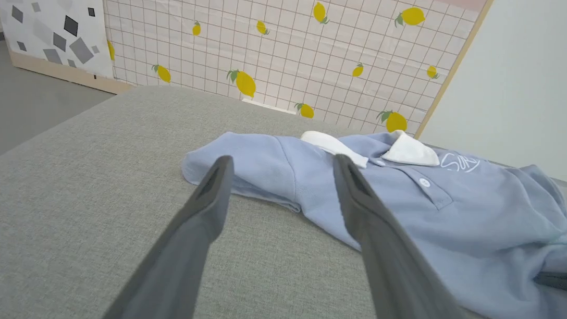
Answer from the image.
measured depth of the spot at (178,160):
30 centimetres.
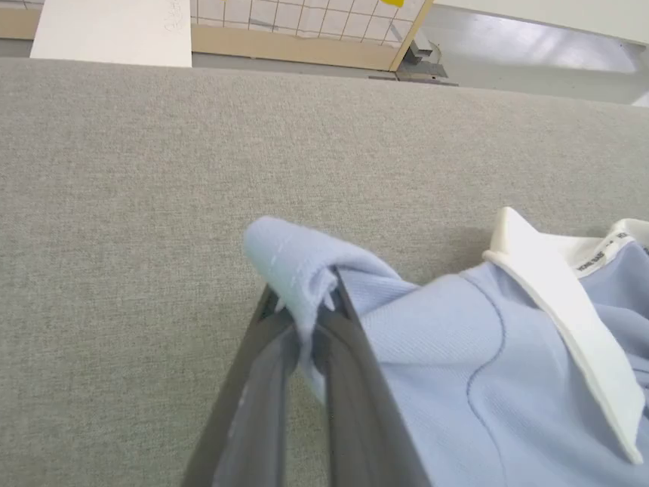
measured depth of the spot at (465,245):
24 centimetres.
